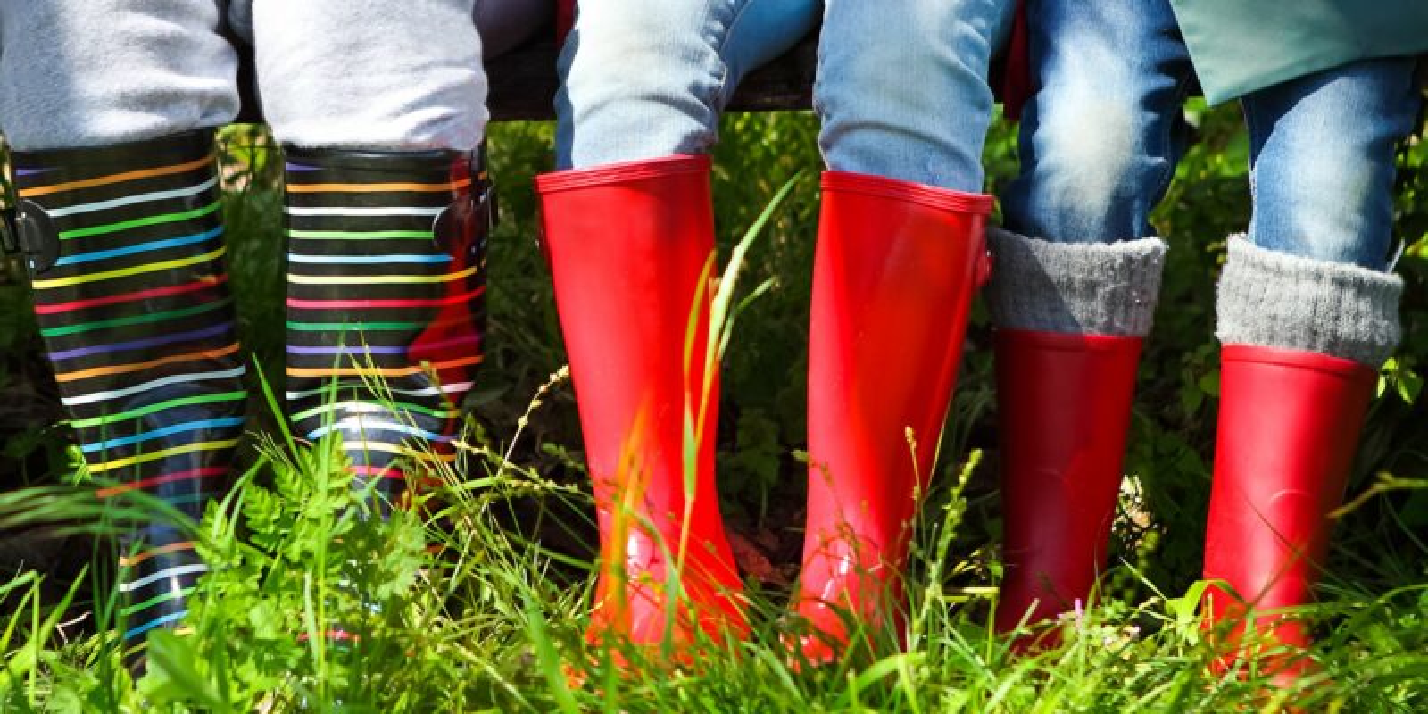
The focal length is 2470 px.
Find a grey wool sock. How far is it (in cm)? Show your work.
Pixel: (1307, 304)
Opposite edges: (1220, 288), (1398, 323)
Span in pixels = sqrt((1398 - 1220)^2 + (323 - 288)^2) = 181 px
True span: about 12.0 cm
Depth = focal length * true span / span in pixels = 2470 * 12.0 / 181 = 163.8 cm
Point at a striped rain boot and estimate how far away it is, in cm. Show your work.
Pixel: (382, 304)
Opposite edges: (382, 507), (386, 154)
Span in pixels = sqrt((386 - 382)^2 + (507 - 154)^2) = 353 px
True span: about 23.4 cm
Depth = focal length * true span / span in pixels = 2470 * 23.4 / 353 = 163.7 cm
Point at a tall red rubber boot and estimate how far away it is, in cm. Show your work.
Pixel: (643, 388)
Opposite edges: (618, 166), (675, 641)
Span in pixels = sqrt((675 - 618)^2 + (641 - 166)^2) = 478 px
True span: about 31.7 cm
Depth = focal length * true span / span in pixels = 2470 * 31.7 / 478 = 163.8 cm
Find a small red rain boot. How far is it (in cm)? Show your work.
Pixel: (879, 382)
Opposite edges: (829, 657), (907, 182)
Span in pixels = sqrt((907 - 829)^2 + (657 - 182)^2) = 481 px
True span: about 31.7 cm
Depth = focal length * true span / span in pixels = 2470 * 31.7 / 481 = 162.8 cm
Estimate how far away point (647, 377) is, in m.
1.642
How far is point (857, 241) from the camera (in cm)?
161.8
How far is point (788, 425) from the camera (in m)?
2.057
